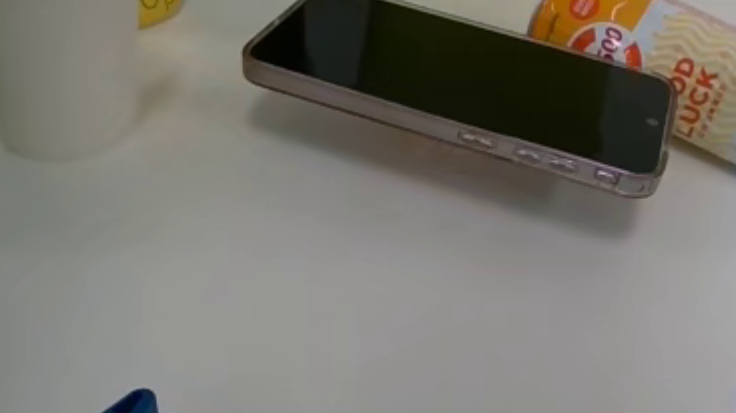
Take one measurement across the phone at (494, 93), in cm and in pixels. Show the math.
Real span ≈ 15.9 cm
Edge pixels: (267, 27), (665, 143)
Apparent span = √((665 - 267)² + (143 - 27)²) = 415 px
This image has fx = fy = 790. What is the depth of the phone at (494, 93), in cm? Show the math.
Depth = focal length × real span / apparent span = 790 × 15.9 / 415 = 30.3 cm
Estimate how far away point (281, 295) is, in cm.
25.7
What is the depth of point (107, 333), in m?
0.236
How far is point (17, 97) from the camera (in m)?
0.269
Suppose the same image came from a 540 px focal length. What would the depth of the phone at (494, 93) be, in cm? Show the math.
Depth = focal length × real span / apparent span = 540 × 15.9 / 415 = 20.7 cm
